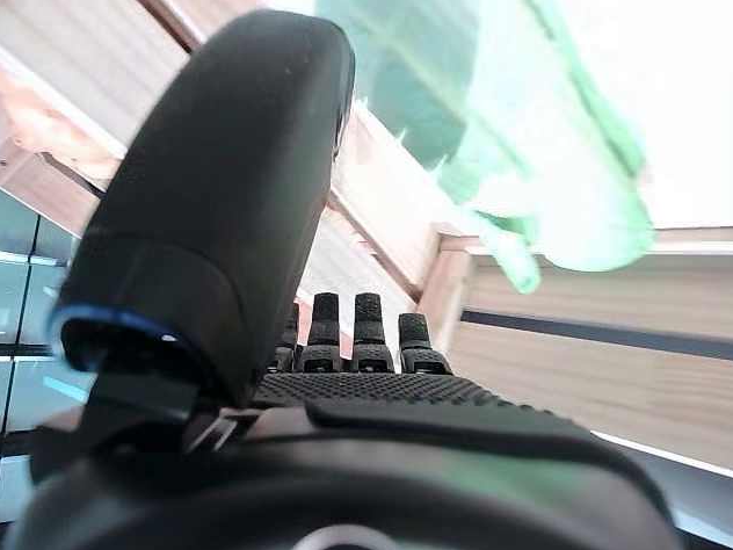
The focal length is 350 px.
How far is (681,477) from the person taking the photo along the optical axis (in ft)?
0.682

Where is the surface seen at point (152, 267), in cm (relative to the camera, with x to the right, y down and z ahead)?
(-3.1, -0.1, 4.8)

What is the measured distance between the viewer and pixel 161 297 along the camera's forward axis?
47 millimetres

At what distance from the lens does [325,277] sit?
0.862 feet

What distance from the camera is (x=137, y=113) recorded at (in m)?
0.167

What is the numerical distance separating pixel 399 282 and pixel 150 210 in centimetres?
27.6

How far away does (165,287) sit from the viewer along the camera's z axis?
0.157ft

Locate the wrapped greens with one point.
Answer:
(542,149)

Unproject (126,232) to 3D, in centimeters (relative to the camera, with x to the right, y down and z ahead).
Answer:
(-3.5, -0.6, 4.9)

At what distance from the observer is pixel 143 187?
0.052 m

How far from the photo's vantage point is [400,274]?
319 millimetres

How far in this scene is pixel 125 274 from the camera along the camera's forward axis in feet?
0.153
